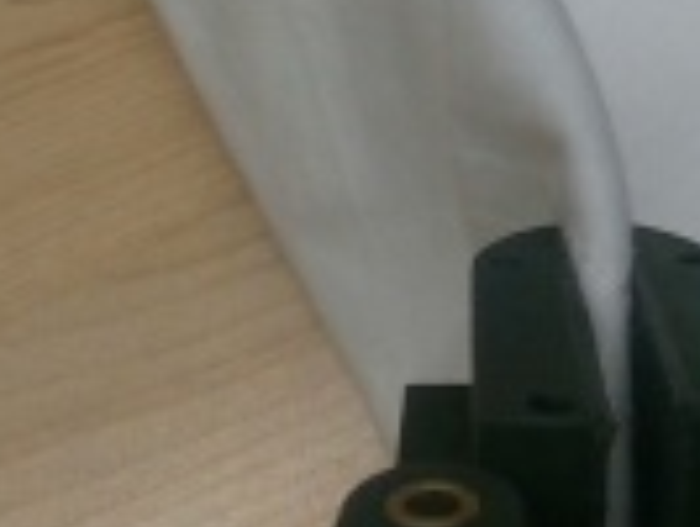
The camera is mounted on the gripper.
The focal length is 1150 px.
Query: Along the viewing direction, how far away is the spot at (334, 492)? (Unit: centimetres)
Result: approx. 15.1 centimetres
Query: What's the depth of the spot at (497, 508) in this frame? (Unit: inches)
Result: approx. 2.7 inches
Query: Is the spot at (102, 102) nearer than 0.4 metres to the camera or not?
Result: yes
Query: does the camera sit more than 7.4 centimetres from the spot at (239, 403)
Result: yes
